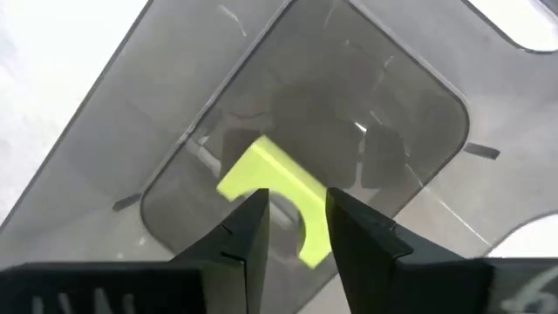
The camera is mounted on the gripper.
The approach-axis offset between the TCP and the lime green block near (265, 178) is 0.022 meters.
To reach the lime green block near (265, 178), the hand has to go left.
